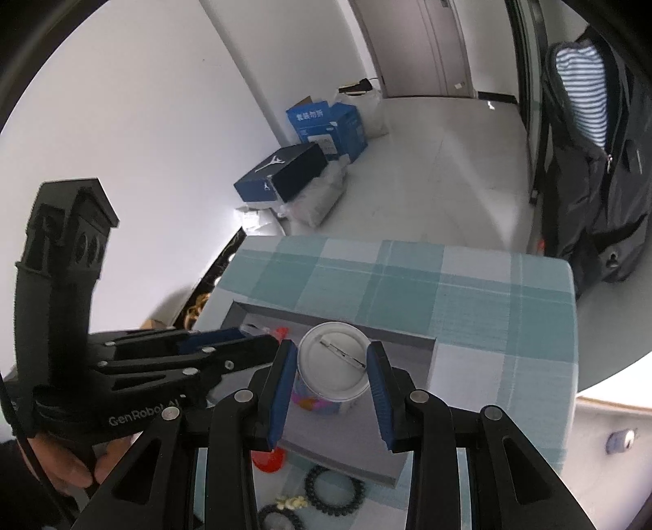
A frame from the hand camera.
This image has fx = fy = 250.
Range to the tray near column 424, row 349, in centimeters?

16.3

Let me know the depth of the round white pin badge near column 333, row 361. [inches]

5.0

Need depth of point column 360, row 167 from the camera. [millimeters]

1194

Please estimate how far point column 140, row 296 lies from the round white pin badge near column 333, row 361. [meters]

0.976

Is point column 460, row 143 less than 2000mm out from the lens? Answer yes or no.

yes

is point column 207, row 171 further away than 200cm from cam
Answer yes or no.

no

